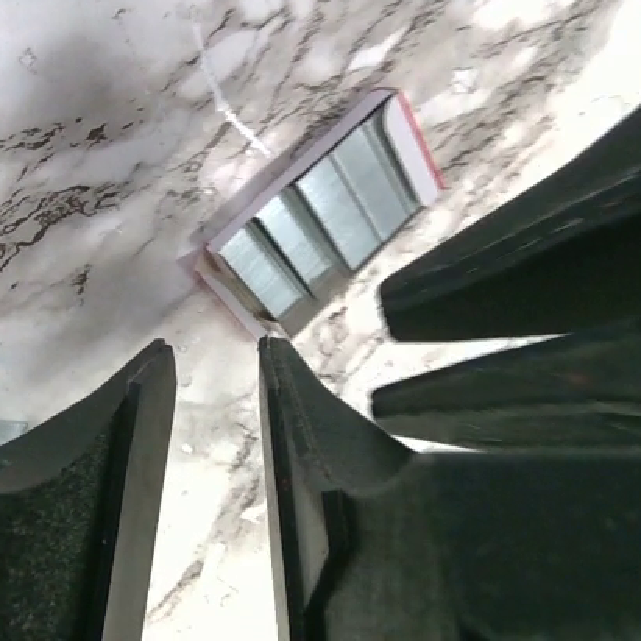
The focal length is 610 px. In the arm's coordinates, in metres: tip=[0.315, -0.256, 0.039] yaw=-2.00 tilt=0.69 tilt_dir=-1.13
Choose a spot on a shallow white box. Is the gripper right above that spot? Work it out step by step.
Shallow white box: at (318, 212)
Spot straight below the gripper: (176, 313)
Gap right in the image ≈ 0.040 m
Gap up in the image ≈ 0.026 m
Image right, in the arm's axes = (cos(yaw), sin(yaw)) = (cos(-2.00), sin(-2.00)) = (-0.416, -0.909)
Image up, in the arm's axes = (-sin(yaw), cos(yaw)) = (0.909, -0.416)
Move = gap right × image right + gap up × image up = 0.040 × (-0.416, -0.909) + 0.026 × (0.909, -0.416) = (0.007, -0.047) m
Goal = tip + move = (0.315, -0.256) + (0.007, -0.047) = (0.322, -0.303) m
Length of the move = √(0.007² + (-0.047)²) = 0.048 m
Lined up (within 0.02 m)? 0.048 ≥ 0.02, so no
